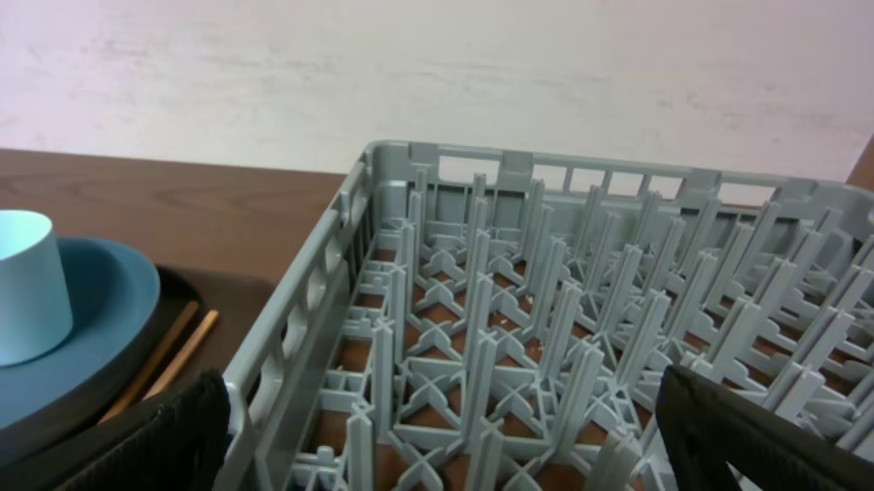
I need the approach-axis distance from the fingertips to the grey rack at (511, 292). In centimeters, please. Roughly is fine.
25

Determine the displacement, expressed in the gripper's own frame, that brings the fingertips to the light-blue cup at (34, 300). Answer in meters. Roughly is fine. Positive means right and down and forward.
-0.25, 0.08, 0.16

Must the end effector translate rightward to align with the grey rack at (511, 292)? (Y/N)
Y

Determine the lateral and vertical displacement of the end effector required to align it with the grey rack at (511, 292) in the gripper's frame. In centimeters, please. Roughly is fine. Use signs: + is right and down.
6, 12

